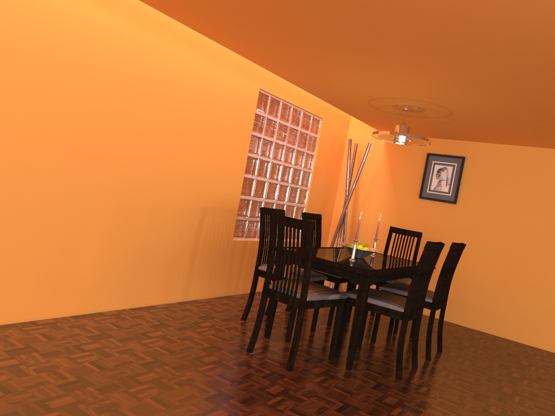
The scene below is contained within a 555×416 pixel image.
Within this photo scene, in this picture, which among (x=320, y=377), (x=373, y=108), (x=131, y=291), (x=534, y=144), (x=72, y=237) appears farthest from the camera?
(x=534, y=144)

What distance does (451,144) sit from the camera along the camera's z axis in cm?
464

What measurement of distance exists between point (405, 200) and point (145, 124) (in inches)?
112

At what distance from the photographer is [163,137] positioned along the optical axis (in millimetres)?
3133

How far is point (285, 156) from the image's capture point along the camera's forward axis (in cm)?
436

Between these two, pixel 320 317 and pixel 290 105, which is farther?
pixel 290 105

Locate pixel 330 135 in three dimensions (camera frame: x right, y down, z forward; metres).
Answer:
(0.54, -0.74, 4.95)

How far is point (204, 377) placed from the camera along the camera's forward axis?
89.2 inches

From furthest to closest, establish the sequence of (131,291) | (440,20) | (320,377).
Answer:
1. (131,291)
2. (320,377)
3. (440,20)

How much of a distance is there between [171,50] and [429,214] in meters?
2.92

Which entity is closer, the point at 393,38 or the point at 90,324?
the point at 393,38

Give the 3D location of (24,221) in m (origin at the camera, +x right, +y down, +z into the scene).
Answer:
(-1.30, 0.07, 2.47)

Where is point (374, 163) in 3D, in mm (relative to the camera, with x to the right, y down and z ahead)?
(1020, -466, 5068)

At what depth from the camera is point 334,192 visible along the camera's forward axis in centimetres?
523

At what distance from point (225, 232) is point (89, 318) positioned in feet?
4.25

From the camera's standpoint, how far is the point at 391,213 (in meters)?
4.92

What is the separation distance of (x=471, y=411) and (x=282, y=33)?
215 cm

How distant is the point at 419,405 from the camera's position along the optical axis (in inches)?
94.5

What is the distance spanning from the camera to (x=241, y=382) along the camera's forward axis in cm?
229

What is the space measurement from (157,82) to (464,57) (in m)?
1.80

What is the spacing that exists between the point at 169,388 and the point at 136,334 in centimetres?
68

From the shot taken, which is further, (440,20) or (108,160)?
(108,160)

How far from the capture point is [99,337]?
8.31ft
